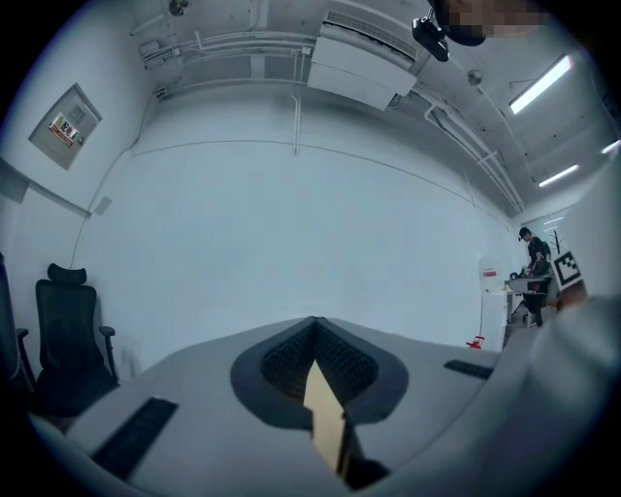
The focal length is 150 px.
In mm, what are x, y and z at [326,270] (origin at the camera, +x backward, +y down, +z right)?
(-846, 133, 77)

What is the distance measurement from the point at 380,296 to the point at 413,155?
1.629m

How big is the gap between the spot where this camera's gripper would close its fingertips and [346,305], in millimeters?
797

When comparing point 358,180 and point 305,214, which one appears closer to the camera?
point 305,214

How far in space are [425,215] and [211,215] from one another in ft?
5.551

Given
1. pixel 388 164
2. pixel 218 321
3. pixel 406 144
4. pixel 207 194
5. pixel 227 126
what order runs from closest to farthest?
pixel 218 321 → pixel 207 194 → pixel 227 126 → pixel 388 164 → pixel 406 144

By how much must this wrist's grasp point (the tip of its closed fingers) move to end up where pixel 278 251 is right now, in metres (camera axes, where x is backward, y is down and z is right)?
(-0.704, -0.029, -0.202)

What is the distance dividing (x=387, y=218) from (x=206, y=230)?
4.021ft

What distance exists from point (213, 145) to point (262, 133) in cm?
39.5

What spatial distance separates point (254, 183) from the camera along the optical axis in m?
0.870

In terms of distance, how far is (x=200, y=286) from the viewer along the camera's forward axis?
26.86 inches

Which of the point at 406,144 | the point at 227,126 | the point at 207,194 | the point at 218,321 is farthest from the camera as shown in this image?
the point at 406,144

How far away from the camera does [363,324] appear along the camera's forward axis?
0.821 meters

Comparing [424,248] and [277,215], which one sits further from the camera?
[424,248]

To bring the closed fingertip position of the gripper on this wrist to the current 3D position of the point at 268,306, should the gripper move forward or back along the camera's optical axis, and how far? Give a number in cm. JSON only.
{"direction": "forward", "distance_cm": 63.2}

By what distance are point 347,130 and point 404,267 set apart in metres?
1.336

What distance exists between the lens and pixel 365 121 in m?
1.284

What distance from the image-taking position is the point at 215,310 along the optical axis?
26.64 inches

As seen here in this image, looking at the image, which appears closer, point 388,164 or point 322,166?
point 322,166

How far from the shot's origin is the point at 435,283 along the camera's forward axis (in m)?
1.005

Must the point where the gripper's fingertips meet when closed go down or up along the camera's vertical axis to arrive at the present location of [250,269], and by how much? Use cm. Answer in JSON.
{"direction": "down", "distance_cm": 6.7}

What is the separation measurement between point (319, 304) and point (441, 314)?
3.649ft

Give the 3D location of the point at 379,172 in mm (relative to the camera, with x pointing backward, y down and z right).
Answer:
(-1122, -651, 575)

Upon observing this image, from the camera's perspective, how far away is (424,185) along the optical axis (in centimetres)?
124.1

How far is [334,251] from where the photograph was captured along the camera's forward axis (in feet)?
2.885

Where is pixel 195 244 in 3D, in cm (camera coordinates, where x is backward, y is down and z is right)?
(-72.1, -2.0, -68.7)

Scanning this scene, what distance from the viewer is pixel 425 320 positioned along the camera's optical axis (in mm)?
918
